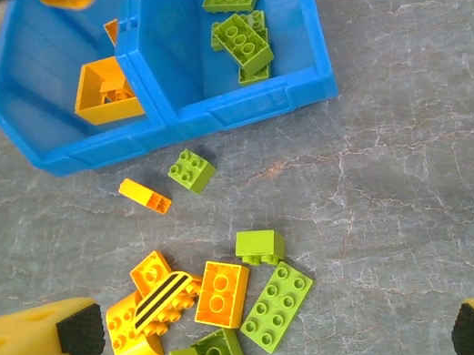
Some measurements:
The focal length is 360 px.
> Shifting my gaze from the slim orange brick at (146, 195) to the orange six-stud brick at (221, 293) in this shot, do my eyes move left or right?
right
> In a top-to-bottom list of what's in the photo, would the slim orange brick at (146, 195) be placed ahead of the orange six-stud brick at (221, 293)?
yes
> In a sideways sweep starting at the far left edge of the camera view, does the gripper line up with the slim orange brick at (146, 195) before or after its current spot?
before
